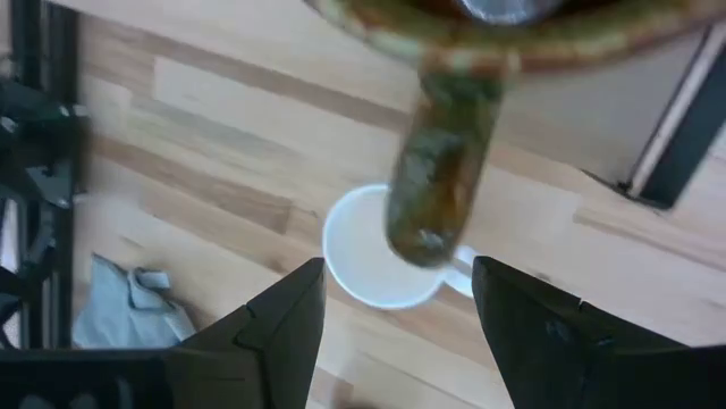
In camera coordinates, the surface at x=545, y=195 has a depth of 29.4 cm.
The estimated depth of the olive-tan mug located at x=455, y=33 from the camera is 5.3 cm.
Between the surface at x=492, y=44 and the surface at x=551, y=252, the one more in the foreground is the surface at x=492, y=44.
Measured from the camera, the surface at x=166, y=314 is 40.8 cm away.
